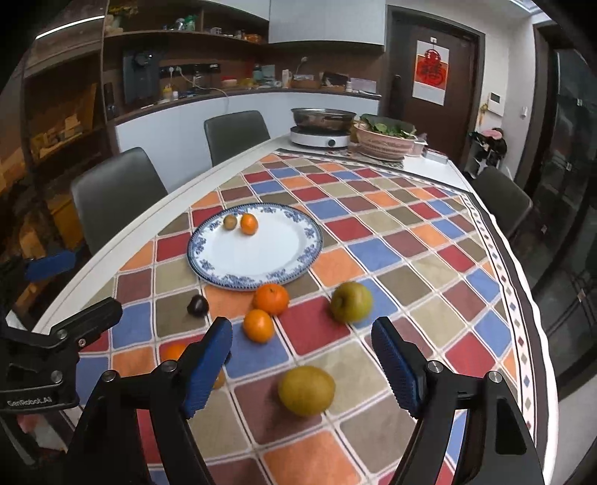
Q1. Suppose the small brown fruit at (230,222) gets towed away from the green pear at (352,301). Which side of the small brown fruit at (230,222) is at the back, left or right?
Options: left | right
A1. right

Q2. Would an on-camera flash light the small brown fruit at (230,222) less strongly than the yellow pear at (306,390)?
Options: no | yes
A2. yes

